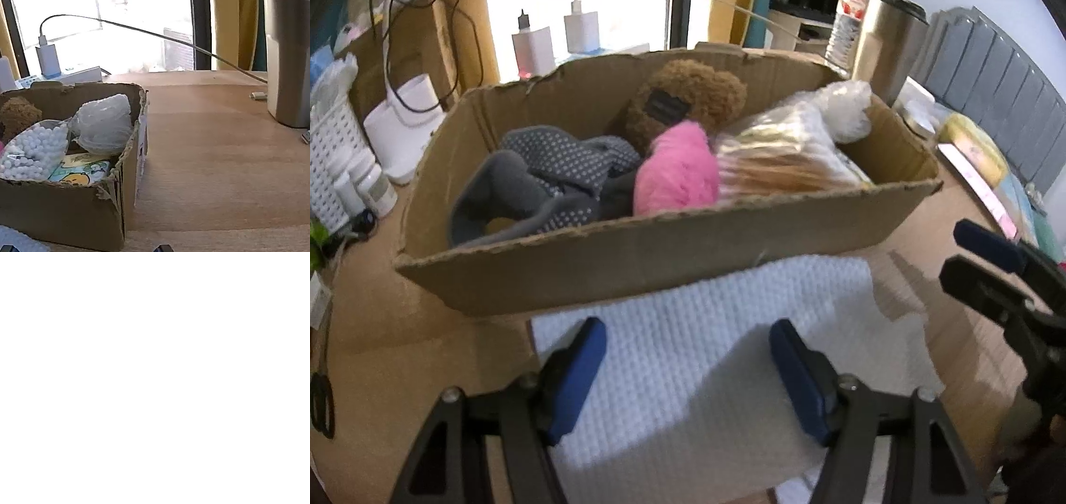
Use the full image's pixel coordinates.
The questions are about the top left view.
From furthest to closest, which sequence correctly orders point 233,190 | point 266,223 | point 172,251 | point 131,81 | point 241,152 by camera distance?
1. point 131,81
2. point 241,152
3. point 233,190
4. point 266,223
5. point 172,251

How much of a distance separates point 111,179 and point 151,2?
5.675 feet

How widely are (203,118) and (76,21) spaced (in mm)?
1837

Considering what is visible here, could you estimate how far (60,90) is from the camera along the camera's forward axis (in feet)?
0.778

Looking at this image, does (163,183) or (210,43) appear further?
(210,43)

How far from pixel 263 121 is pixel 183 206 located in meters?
0.175

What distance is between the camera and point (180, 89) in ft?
1.318

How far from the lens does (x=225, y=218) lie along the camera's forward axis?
0.187 metres

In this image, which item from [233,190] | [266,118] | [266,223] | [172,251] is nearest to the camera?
[172,251]

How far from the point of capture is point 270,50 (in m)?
0.290

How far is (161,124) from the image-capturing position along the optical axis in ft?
1.014

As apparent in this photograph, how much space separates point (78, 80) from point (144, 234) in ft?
1.050

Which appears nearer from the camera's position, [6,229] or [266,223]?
[6,229]

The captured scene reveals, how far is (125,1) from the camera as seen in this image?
1.671 m

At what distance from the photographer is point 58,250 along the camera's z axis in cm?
16.0

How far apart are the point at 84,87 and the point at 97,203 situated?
133 millimetres

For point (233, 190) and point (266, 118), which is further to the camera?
point (266, 118)

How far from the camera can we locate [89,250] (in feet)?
0.531

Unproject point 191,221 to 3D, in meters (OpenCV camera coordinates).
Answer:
(0.028, 0.067, 0.185)

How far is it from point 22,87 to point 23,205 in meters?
0.307

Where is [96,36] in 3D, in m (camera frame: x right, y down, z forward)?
(-0.409, -0.688, 1.946)

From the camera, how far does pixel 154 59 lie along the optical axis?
6.644 ft

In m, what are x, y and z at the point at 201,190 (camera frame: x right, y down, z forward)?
(0.039, 0.050, 0.214)
